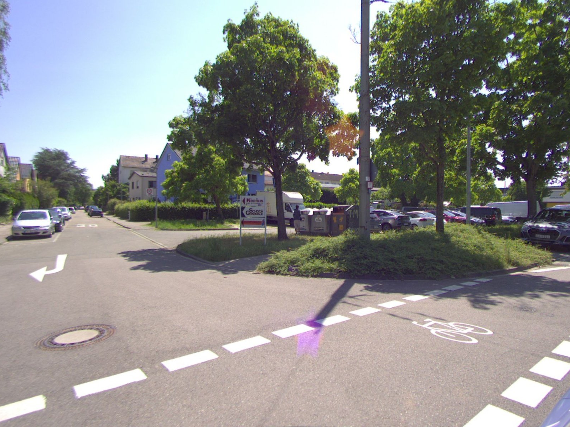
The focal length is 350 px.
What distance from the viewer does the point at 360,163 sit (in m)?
10.1

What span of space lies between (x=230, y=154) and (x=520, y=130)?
15731 millimetres

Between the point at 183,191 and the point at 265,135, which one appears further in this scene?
the point at 183,191

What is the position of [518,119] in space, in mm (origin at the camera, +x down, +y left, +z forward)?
(-5201, -13383, 19630)

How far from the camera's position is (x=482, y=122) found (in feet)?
60.4

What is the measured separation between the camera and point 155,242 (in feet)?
54.1

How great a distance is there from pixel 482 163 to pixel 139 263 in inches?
772

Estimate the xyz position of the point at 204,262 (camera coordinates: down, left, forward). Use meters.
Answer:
(1.39, 2.36, 10.50)

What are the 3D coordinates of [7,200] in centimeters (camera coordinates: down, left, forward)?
(-106, 2294, 3025)

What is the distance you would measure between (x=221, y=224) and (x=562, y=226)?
21376 mm

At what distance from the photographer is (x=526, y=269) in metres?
9.25

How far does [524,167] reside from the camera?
21433 mm

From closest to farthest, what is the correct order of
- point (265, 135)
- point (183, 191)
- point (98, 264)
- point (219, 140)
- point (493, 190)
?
point (98, 264) < point (219, 140) < point (265, 135) < point (183, 191) < point (493, 190)

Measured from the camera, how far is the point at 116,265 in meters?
9.82

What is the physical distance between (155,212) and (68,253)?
25.3 m

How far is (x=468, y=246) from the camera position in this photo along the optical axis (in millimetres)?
10092

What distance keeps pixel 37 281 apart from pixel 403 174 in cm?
4852

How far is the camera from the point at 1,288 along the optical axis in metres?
7.18

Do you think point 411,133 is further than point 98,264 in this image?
Yes

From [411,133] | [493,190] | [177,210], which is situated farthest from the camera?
[493,190]

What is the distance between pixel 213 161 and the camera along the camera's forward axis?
2947 cm

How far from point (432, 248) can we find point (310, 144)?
10183 millimetres

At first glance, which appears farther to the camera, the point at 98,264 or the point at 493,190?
the point at 493,190
